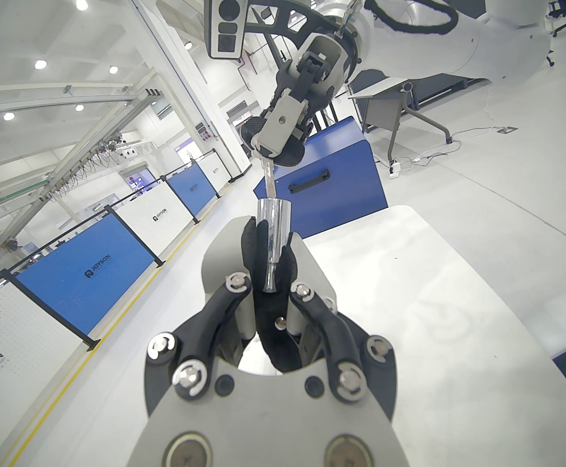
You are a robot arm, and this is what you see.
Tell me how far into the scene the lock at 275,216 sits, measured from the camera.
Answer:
12 centimeters
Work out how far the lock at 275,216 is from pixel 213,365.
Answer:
8 centimeters
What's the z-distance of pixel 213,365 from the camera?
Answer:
6 centimeters
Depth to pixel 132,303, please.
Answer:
277 centimeters
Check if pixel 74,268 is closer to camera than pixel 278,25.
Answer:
no
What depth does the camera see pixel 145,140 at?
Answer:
614 centimeters
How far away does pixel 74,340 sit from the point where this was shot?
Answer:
231 centimeters
